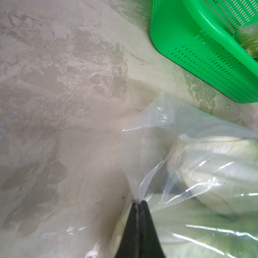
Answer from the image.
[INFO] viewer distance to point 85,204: 5.8 in
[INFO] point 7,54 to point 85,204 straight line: 6.0 in
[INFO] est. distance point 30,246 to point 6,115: 4.1 in
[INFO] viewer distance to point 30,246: 4.9 in
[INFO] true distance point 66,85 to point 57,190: 3.9 in
